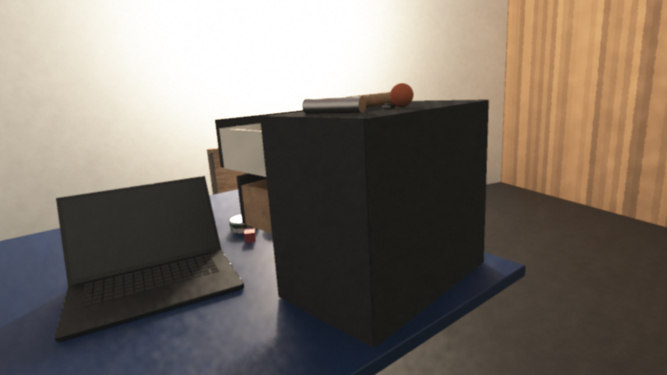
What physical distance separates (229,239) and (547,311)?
1746 millimetres

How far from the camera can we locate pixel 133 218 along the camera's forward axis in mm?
959

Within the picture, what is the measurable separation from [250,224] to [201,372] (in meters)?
0.307

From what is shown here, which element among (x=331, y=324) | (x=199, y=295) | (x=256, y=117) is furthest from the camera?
(x=256, y=117)

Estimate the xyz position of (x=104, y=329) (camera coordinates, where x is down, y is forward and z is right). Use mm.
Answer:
(253, 719, -408)

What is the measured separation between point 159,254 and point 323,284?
48.9 centimetres

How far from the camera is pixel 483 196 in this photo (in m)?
0.825

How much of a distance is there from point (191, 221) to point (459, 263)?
25.63 inches

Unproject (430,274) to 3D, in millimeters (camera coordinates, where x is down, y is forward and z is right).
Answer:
(156, 710, 174)

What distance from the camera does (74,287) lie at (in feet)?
2.825

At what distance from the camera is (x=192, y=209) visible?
1016 millimetres

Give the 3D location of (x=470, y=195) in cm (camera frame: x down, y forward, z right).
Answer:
(1.6, 78.3, 27.4)

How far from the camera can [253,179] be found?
2.755 ft

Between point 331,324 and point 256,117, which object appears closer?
point 331,324

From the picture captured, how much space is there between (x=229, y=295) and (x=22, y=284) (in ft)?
1.673

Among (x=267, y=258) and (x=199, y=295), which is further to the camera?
(x=267, y=258)

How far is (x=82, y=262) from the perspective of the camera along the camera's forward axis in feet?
2.930

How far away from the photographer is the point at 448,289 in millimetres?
769

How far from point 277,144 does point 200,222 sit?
445 mm

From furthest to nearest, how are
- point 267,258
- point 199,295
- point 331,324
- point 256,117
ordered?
point 267,258 → point 256,117 → point 199,295 → point 331,324

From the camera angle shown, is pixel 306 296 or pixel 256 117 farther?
pixel 256 117

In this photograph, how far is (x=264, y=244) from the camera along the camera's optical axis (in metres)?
1.058

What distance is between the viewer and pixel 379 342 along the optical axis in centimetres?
62.3
